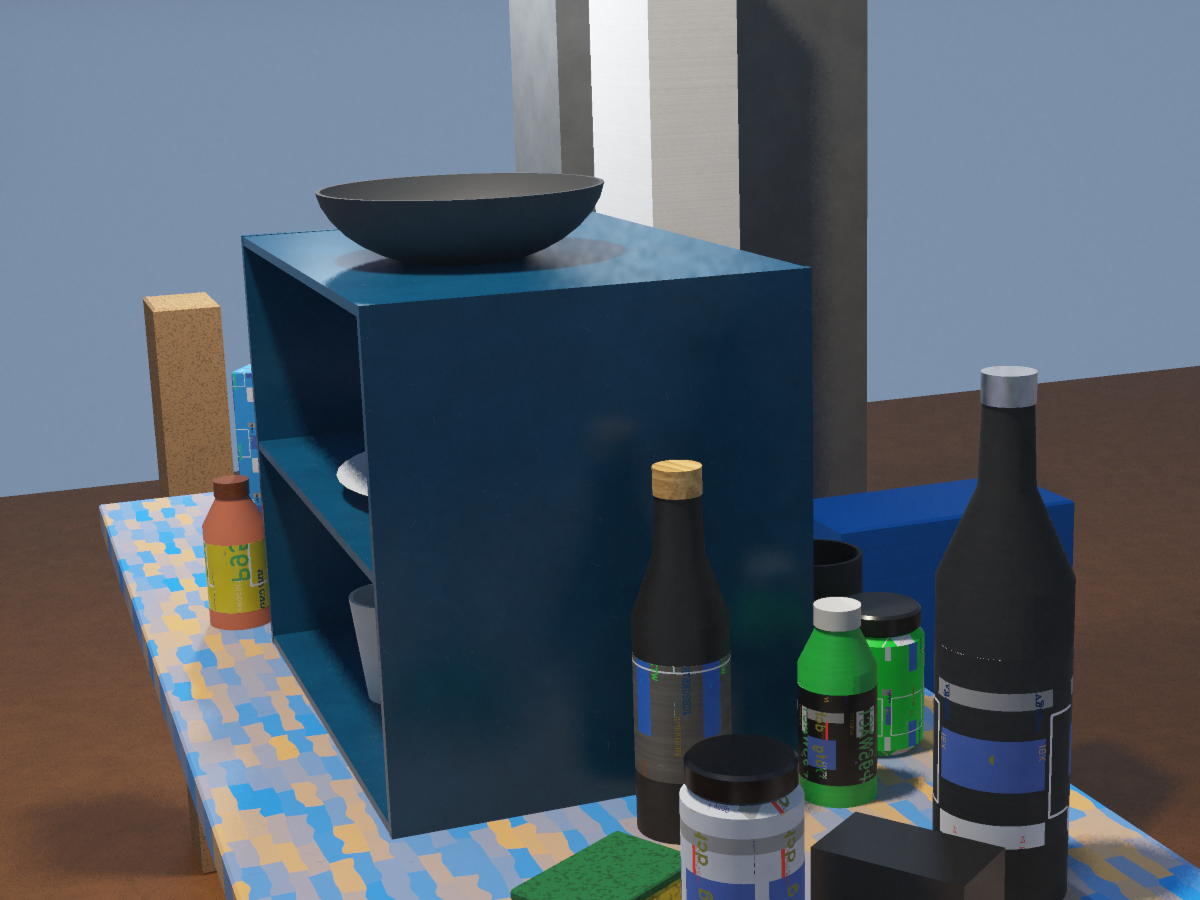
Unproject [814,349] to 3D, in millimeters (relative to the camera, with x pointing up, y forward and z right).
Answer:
(163, 2988, 347)

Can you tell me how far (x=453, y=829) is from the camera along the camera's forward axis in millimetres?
1158

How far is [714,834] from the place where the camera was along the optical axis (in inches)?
34.27

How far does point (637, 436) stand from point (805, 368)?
0.395ft

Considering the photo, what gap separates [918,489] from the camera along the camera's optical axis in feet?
8.89

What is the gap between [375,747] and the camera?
4.179 feet

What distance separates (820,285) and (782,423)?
1819mm

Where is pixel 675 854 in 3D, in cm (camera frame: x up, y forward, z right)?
(-22.6, 103.2, 4.2)

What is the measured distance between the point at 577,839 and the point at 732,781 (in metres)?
0.30

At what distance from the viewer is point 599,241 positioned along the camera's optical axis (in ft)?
4.38

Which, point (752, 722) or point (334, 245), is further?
point (334, 245)

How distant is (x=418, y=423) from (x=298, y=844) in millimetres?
276

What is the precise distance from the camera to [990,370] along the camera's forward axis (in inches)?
39.23

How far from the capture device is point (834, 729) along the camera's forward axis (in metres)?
1.16

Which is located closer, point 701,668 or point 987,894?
point 987,894

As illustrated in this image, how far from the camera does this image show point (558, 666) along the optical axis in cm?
116.1

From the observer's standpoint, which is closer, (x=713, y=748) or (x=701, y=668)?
(x=713, y=748)
